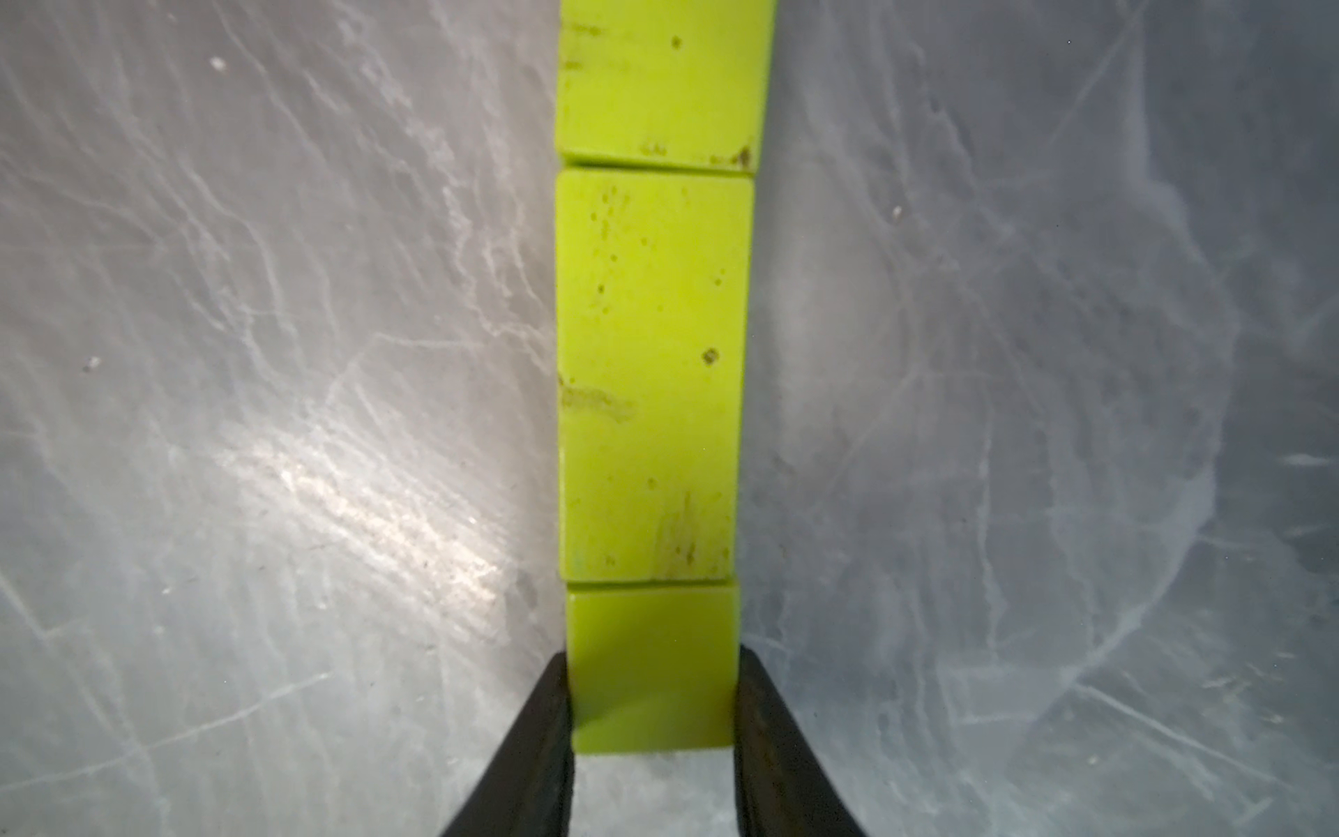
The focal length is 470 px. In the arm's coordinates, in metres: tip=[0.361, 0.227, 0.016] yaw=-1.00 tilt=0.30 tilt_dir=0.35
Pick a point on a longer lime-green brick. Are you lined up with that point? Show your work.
Longer lime-green brick: at (651, 370)
Spot straight below the gripper: (658, 676)
Error right in the image: about -0.002 m
Error up in the image: about 0.060 m
Image right, in the arm's axes = (cos(yaw), sin(yaw)) = (cos(-1.00), sin(-1.00)) = (0.540, -0.841)
Image up, in the arm's axes = (-sin(yaw), cos(yaw)) = (0.841, 0.540)
Move = error right * image right + error up * image up = -0.002 * (0.540, -0.841) + 0.060 * (0.841, 0.540) = (0.049, 0.034) m
Target = tip + move = (0.361, 0.227) + (0.049, 0.034) = (0.410, 0.261) m
Distance to move = sqrt(0.049^2 + 0.034^2) = 0.060 m
Lined up (within 0.02 m)? 0.060 >= 0.02, so no
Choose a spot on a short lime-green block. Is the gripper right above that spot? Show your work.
Short lime-green block: at (651, 636)
Spot straight below the gripper: (658, 676)
Error right in the image: about -0.001 m
Error up in the image: about 0.016 m
Image right, in the arm's axes = (cos(yaw), sin(yaw)) = (cos(-1.00), sin(-1.00)) = (0.540, -0.841)
Image up, in the arm's axes = (-sin(yaw), cos(yaw)) = (0.841, 0.540)
Move = error right * image right + error up * image up = -0.001 * (0.540, -0.841) + 0.016 * (0.841, 0.540) = (0.013, 0.009) m
Target = tip + move = (0.361, 0.227) + (0.013, 0.009) = (0.374, 0.236) m
Distance to move = sqrt(0.013^2 + 0.009^2) = 0.016 m
Lined up (within 0.02 m)? 0.016 < 0.02, so yes
